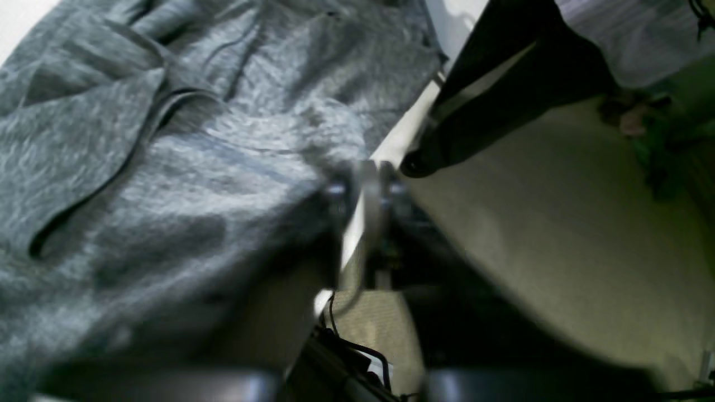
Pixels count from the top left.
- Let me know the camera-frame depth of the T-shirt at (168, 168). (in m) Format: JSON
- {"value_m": 0.15}
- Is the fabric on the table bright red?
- No, it's grey.
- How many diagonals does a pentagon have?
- A pentagon has five diagonals.
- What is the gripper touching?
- Apparently the garment's edge, though it's blurry.
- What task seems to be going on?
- A garment seems to be being folded or straightened on a table.
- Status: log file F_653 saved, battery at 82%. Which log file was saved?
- The saved log file is F_653.
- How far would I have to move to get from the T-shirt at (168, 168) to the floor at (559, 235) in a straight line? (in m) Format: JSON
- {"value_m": 1.41}
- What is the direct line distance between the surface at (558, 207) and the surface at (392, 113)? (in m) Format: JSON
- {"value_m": 1.31}
